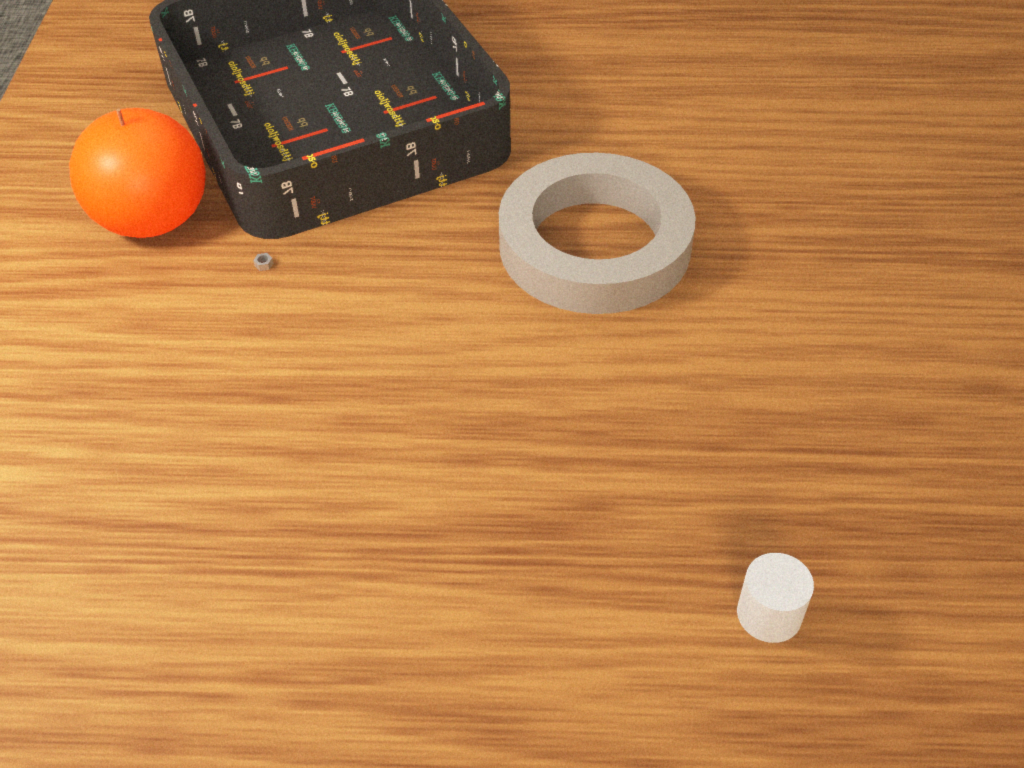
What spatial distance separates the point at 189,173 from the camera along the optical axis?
68.2cm

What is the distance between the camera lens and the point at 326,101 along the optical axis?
2.613 ft

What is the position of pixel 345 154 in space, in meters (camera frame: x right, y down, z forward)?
(-0.098, -0.135, 0.689)

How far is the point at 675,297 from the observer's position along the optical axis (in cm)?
67.7

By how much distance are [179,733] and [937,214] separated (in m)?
0.526

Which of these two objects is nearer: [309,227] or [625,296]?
[625,296]

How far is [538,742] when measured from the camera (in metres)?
0.503

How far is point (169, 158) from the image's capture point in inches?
26.40

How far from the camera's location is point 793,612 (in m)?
0.513

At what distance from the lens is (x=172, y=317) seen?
2.198ft

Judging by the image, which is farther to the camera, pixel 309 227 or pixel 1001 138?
pixel 1001 138

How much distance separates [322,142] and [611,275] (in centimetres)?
23.4

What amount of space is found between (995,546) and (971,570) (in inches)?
0.79

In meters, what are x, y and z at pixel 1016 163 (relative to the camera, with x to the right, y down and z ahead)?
(0.325, -0.142, 0.752)

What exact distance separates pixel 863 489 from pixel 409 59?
0.447 meters

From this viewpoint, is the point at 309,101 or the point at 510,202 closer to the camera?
the point at 510,202

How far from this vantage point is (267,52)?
835 millimetres
